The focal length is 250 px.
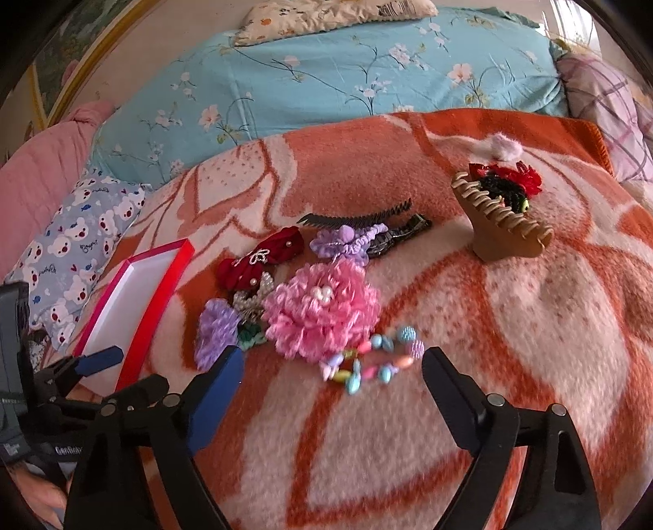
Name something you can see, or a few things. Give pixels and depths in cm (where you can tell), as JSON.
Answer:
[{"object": "blue flowered quilt", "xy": [327, 73], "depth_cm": 39.1}, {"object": "beaded bracelet", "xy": [372, 361]}]

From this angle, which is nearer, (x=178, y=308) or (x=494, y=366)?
(x=494, y=366)

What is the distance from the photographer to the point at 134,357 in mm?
219

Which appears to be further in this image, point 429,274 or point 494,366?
point 429,274

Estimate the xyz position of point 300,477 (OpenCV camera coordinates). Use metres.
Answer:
(-0.018, 0.119, 0.117)

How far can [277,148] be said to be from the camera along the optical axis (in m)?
0.44

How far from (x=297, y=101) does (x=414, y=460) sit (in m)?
0.59

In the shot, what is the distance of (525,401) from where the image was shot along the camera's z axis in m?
0.11

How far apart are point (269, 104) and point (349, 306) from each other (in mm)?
501

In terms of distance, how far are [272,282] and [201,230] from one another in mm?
210

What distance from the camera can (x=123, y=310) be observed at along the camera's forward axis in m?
0.29

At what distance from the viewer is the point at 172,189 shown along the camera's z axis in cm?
48.4

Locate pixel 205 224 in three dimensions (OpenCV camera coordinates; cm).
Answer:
(-21.4, -9.5, 38.6)

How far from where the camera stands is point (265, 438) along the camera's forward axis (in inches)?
5.46

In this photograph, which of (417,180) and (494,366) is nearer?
(494,366)

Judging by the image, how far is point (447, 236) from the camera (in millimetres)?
231

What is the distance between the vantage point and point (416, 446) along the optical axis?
0.12 metres

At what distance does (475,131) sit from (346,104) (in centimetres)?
26.9
